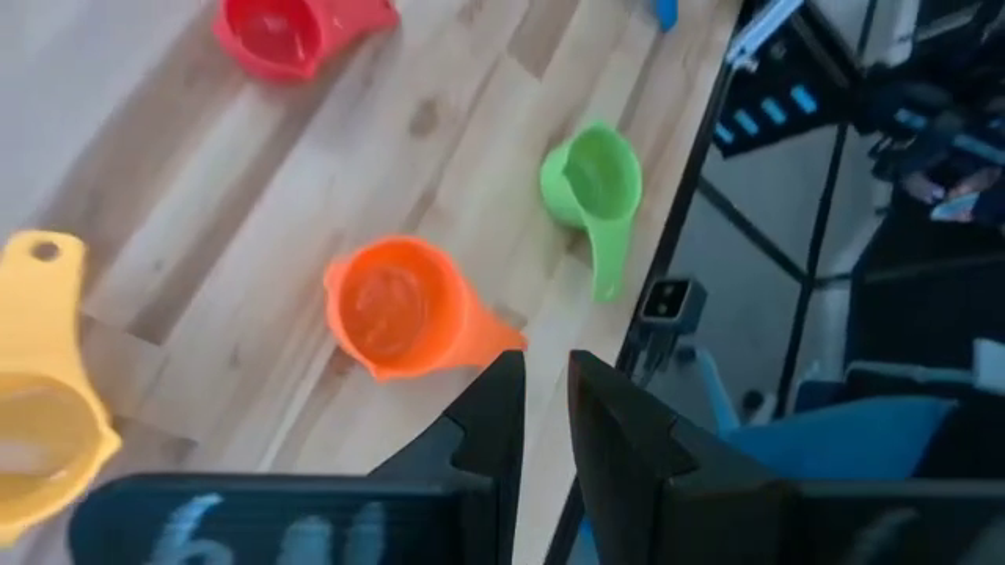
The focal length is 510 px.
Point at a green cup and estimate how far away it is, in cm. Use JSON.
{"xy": [591, 170], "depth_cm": 44.4}
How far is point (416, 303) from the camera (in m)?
0.363
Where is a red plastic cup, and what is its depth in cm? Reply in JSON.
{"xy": [280, 36], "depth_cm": 33.1}
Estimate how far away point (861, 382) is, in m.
1.176
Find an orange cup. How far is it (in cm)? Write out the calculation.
Pixel: (413, 324)
Edge pixels: (365, 364), (460, 276)
Apparent span = √((460 - 365)² + (364 - 276)²) = 129 px
Real span ≈ 8.8 cm
Depth = focal length · real span / apparent span = 510 · 8.8 / 129 = 34.8 cm
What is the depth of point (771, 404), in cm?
190.8
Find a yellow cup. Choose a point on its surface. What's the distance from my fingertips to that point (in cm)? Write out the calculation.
Where the fingertips would meet: at (553, 375), depth ≈ 11.0 cm
Yellow cup: at (60, 441), depth ≈ 26.2 cm
Ahead = object depth - fingertip depth = 26.2 - 11.0 = 15.2 cm
Right of the fingertips ≈ -24.2 cm
Down from the fingertips ≈ 6.2 cm
Total distance = √(ahead² + right² + down²) = √(15.2² + (-24.2)² + 6.2²) = 29.2 cm
